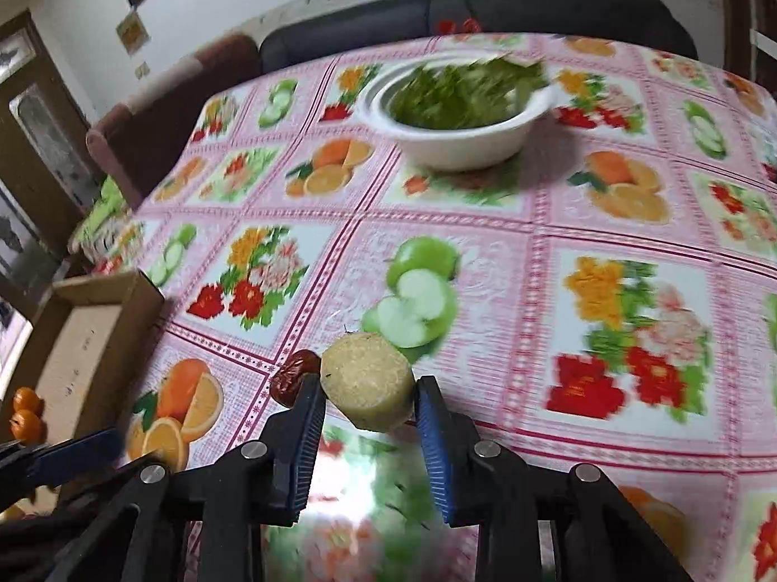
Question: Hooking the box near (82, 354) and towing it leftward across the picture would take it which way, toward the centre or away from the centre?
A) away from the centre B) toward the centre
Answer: A) away from the centre

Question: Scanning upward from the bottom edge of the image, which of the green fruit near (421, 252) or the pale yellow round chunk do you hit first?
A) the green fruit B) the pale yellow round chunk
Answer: B) the pale yellow round chunk

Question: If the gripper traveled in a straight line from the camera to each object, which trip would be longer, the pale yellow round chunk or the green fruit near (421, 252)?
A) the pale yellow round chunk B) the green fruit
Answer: B) the green fruit

